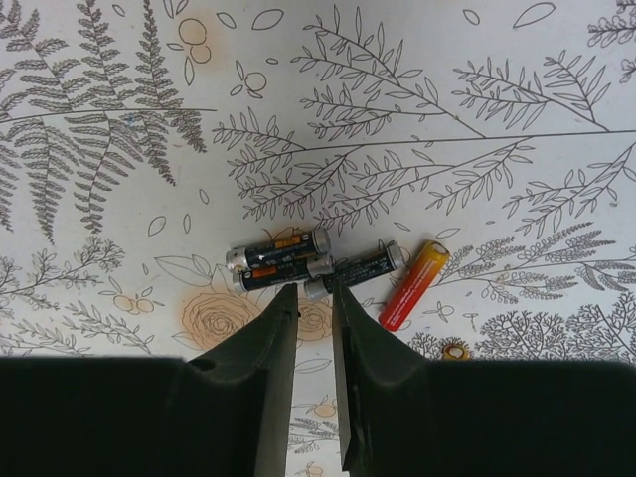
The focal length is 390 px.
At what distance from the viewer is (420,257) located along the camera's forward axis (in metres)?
0.152

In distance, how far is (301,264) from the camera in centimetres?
15.5

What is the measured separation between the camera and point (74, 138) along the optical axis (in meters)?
0.144

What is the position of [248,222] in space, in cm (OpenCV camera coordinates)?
(-2.8, -0.8, 15.7)

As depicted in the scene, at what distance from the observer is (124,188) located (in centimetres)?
15.3

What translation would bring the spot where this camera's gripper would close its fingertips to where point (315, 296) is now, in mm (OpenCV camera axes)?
(0, 3, 14)

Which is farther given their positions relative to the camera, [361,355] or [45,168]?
[45,168]

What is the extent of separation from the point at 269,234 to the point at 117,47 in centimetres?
8.3

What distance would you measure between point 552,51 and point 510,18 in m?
0.017

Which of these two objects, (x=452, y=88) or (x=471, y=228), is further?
(x=471, y=228)

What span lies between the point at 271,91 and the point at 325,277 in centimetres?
7.3

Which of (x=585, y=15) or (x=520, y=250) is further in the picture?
(x=520, y=250)

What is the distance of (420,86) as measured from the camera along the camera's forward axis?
0.415 ft

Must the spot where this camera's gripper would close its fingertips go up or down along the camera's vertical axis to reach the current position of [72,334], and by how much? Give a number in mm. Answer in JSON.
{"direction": "down", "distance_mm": 28}

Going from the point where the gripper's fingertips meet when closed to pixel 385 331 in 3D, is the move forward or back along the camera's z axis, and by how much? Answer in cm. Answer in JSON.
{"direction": "back", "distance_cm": 5.1}

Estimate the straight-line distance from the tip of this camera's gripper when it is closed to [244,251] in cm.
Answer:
3.3

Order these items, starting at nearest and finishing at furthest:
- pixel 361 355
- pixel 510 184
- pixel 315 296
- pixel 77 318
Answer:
pixel 361 355 → pixel 510 184 → pixel 315 296 → pixel 77 318

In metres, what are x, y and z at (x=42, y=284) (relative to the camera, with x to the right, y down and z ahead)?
(-0.130, 0.020, 0.181)

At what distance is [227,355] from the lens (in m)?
0.081

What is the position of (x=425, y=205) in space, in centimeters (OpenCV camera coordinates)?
(4.1, -1.4, 14.8)

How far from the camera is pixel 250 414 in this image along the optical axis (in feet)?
0.197

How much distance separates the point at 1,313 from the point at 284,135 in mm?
173

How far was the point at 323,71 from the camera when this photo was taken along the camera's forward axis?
126 millimetres

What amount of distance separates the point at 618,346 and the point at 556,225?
77 mm

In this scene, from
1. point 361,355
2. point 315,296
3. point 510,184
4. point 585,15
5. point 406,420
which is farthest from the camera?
point 315,296

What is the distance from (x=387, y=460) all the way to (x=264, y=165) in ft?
0.358

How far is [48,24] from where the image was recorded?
4.90 inches
